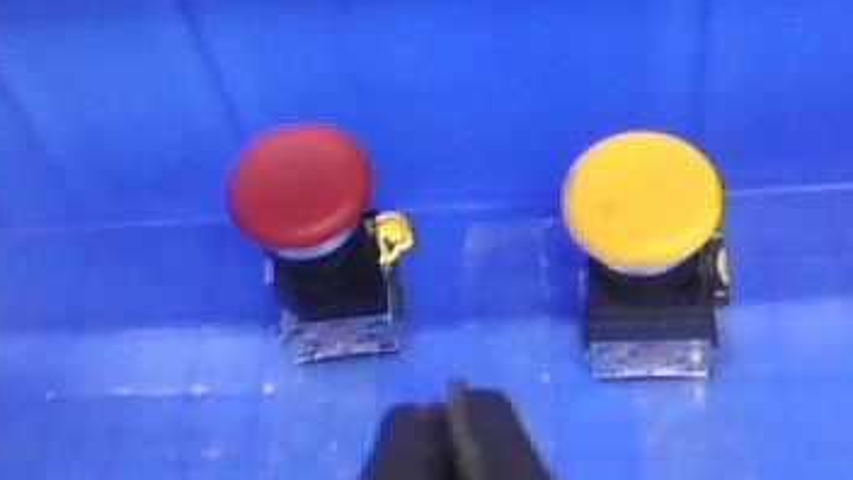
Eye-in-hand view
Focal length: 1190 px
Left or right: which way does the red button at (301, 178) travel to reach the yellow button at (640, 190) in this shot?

Right

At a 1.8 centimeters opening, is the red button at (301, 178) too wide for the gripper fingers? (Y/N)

Y

